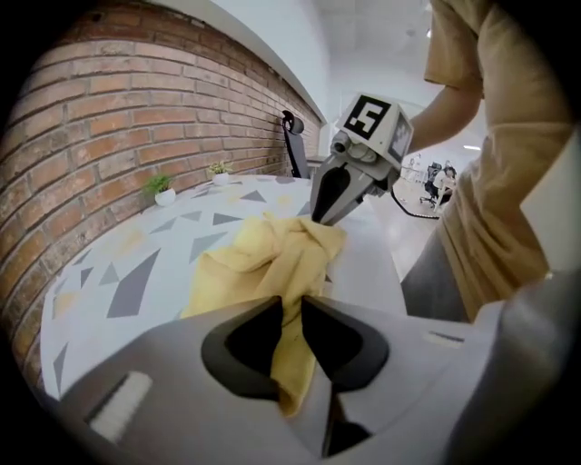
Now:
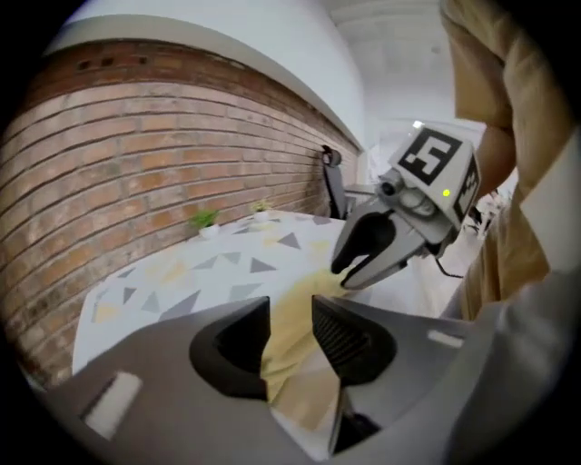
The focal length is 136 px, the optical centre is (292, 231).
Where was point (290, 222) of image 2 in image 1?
[252, 183]
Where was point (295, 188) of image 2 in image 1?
[256, 154]
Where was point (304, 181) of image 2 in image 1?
[265, 147]
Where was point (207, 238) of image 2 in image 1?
[164, 205]
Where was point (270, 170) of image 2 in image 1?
[229, 133]
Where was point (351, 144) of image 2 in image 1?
[314, 115]
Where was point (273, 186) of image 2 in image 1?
[232, 150]
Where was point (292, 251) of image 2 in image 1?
[257, 204]
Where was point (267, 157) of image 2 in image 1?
[225, 119]
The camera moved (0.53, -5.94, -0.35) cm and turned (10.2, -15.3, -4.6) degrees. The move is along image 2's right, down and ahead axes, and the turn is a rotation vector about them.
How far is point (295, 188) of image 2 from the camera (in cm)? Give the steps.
Match in image 1: (256, 154)
Lens distortion: too large to triangulate
Depth by eye: about 86.9 cm
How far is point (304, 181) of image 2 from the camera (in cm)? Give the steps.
Match in image 1: (265, 147)
Lens distortion: too large to triangulate
Depth by eye: about 94.0 cm
